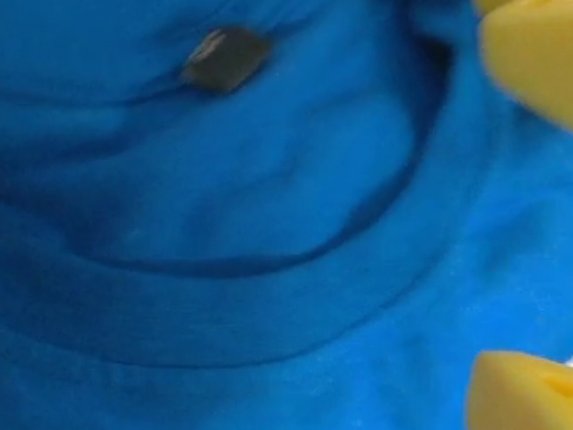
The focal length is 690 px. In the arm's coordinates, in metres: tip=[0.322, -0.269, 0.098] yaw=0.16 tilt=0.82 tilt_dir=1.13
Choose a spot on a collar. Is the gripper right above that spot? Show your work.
Collar: pixel (219, 309)
Where the gripper would land: (135, 368)
Offset right in the image ~ 0.016 m
Offset up in the image ~ 0.009 m
Image right, in the arm's axes = (cos(yaw), sin(yaw)) = (cos(0.16), sin(0.16)) = (0.987, 0.159)
Image up, in the arm's axes = (-sin(yaw), cos(yaw)) = (-0.159, 0.987)
Move = offset right * image right + offset up * image up = 0.016 * (0.987, 0.159) + 0.009 * (-0.159, 0.987) = (0.014, 0.011) m
New position = tip + move = (0.322, -0.269) + (0.014, 0.011) = (0.336, -0.258) m
Length of the move = sqrt(0.014**2 + 0.011**2) = 0.018 m
Lined up (within 0.02 m)? 0.018 < 0.02, so yes
